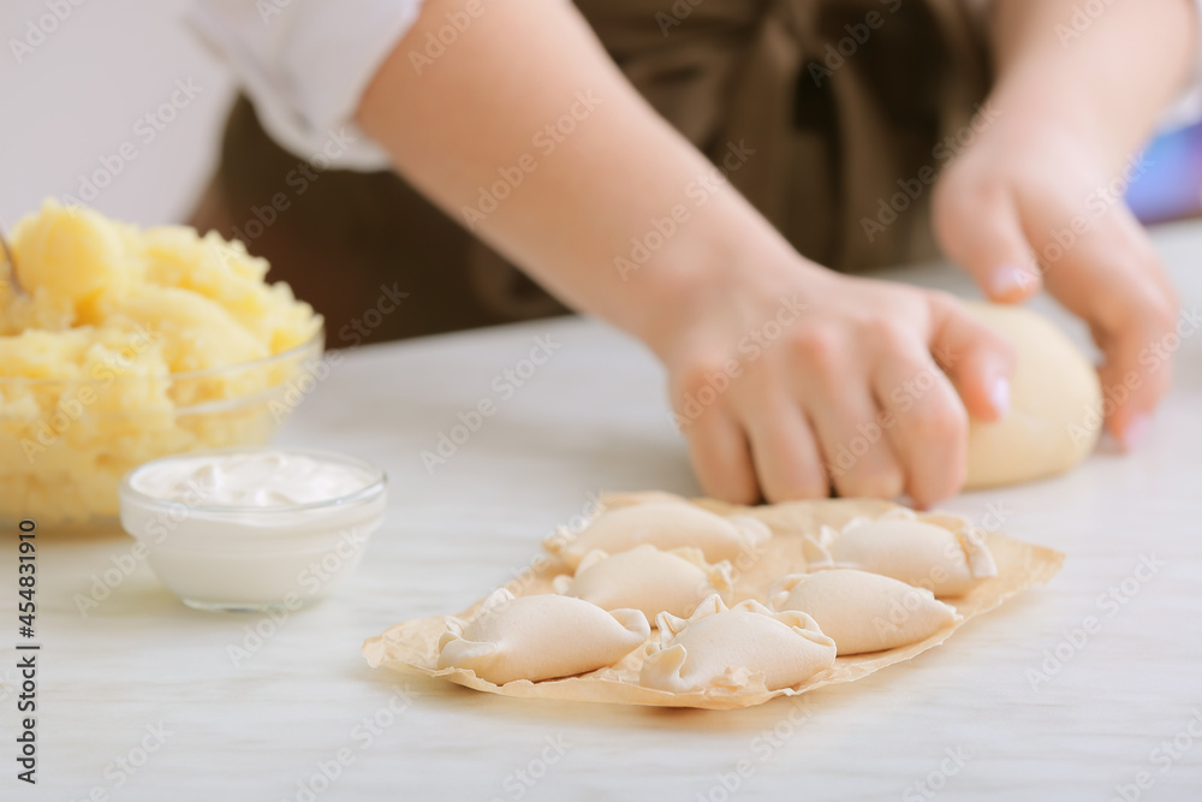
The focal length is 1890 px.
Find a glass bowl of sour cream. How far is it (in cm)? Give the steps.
Position in the image: (254, 524)
Edge pixels: (122, 524), (384, 517)
Apparent size = sqrt((384 - 122)**2 + (524 - 517)**2) = 262 px
True size ~ 9.3 cm
Distance from the camera = focal length * true size / apparent size = 1890 * 9.3 / 262 = 67.1 cm
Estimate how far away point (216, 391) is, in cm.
73.6
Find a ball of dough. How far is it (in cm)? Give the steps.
Position in the image: (1035, 404)
Edge pixels: (1025, 481), (1047, 322)
Apparent size = sqrt((1047 - 1025)**2 + (481 - 322)**2) = 161 px
True size ~ 6.9 cm
Distance from the camera = focal length * true size / apparent size = 1890 * 6.9 / 161 = 81.0 cm
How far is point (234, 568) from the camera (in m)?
0.661
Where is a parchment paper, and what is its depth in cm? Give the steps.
Position in the image: (748, 584)
Edge pixels: (373, 666), (1060, 556)
Apparent size = sqrt((1060 - 373)**2 + (666 - 556)**2) = 696 px
True size ~ 24.6 cm
Distance from the camera = focal length * true size / apparent size = 1890 * 24.6 / 696 = 66.8 cm
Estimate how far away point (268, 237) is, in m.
1.116
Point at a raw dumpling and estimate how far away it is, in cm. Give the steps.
Position in the image: (662, 533)
Edge pixels: (547, 540), (768, 530)
Apparent size = sqrt((768 - 547)**2 + (540 - 530)**2) = 221 px
True size ~ 8.3 cm
Distance from the camera = focal length * true size / apparent size = 1890 * 8.3 / 221 = 71.0 cm
